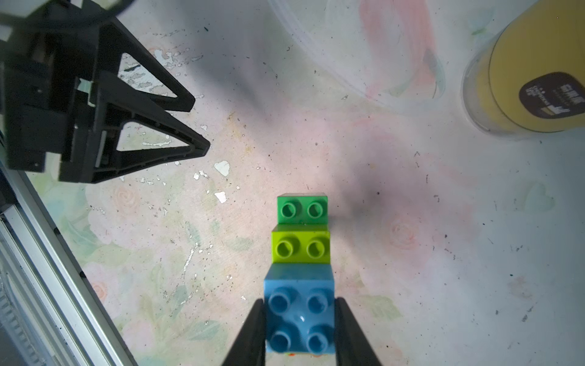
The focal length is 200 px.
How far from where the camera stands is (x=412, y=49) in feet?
0.81

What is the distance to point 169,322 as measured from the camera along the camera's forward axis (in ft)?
0.93

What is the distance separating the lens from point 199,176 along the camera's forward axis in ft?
0.89

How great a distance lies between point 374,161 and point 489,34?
0.620ft

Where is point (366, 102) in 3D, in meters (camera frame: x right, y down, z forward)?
(0.087, -0.098, 0.252)

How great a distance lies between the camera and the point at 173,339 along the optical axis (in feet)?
0.93

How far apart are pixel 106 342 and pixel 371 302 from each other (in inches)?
14.66

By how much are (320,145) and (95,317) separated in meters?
0.39

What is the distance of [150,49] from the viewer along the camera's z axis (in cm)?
26.7

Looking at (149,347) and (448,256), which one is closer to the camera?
(448,256)

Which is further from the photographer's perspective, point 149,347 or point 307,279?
point 149,347

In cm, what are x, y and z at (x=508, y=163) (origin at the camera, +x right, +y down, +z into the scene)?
(25.4, -2.8, 24.4)

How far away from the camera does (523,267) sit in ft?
0.81

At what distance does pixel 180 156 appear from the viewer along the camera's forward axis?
0.16m

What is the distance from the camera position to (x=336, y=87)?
25.4 centimetres

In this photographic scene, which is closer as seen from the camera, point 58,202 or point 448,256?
point 448,256

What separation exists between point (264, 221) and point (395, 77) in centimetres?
23.1
